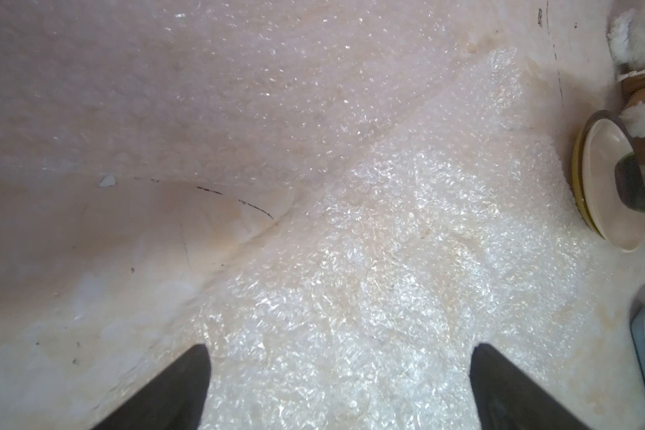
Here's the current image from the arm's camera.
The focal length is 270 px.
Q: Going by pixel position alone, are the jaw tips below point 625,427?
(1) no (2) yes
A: 1
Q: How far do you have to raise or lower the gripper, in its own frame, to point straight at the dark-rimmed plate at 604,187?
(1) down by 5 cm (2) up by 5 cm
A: 1
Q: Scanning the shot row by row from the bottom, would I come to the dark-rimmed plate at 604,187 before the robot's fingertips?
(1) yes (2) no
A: 2
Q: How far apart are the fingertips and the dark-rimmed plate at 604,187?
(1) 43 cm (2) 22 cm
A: 1
